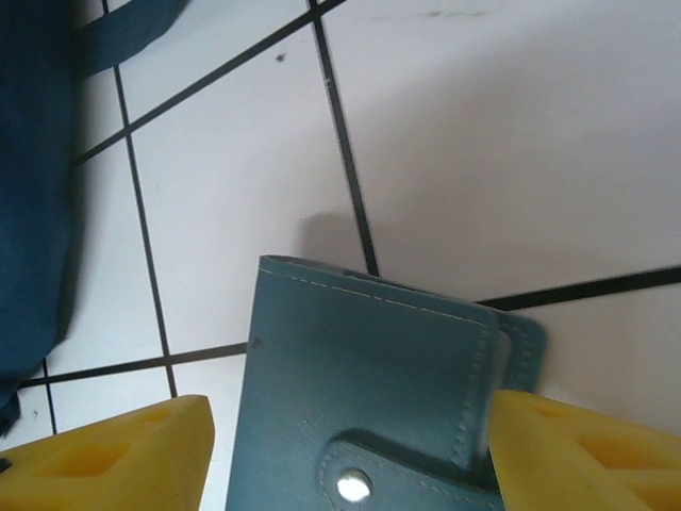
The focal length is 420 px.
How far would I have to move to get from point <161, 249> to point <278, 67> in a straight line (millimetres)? 87 mm
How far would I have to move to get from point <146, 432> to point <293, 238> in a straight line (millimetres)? 79 mm
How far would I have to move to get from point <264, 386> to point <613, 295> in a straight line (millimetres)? 92 mm
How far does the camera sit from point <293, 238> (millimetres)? 140 mm
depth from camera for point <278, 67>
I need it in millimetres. 141 mm
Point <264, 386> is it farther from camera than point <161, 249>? nope
